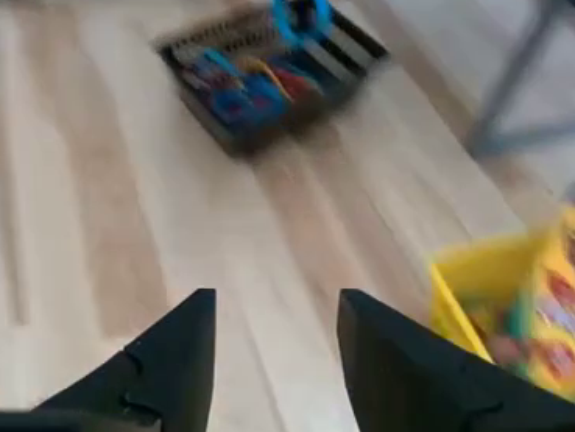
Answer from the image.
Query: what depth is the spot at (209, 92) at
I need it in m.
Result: 0.416
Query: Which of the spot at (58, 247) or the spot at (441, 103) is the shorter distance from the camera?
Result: spot at (58, 247)
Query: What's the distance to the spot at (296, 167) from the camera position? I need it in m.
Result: 0.402
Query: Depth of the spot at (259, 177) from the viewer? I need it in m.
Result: 0.392
